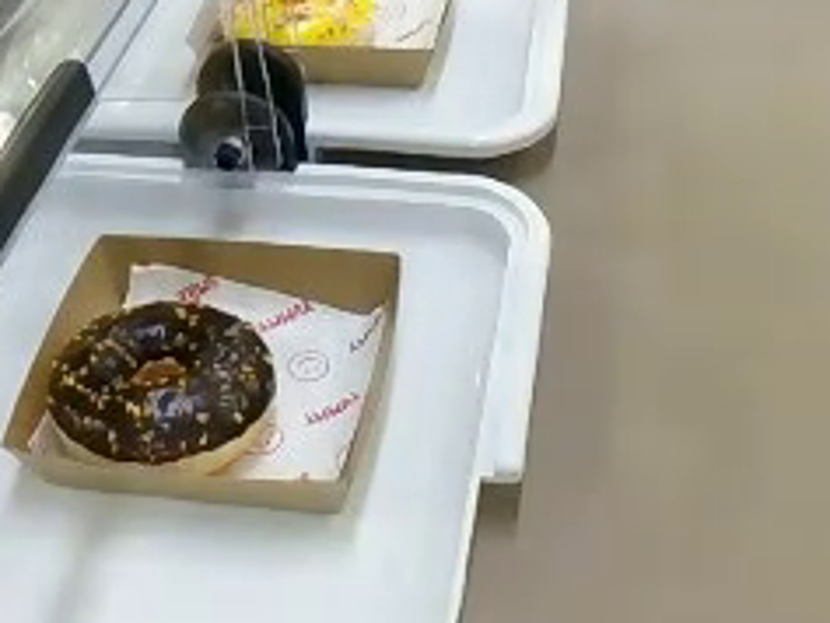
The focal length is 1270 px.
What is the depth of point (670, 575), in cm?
46.9
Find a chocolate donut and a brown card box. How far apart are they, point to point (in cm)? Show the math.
Chocolate donut: at (159, 383), depth ≈ 51.1 cm
Brown card box: at (337, 278), depth ≈ 56.1 cm
Difference in the image plane ≈ 8.4 cm
Depth difference = 56.1 - 51.1 = 5.0 cm
Distance = sqrt(difference in the image plane^2 + depth difference^2) = sqrt(8.4^2 + 5.0^2) = 9.8 cm
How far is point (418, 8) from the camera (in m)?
0.745
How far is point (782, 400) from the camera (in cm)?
52.8
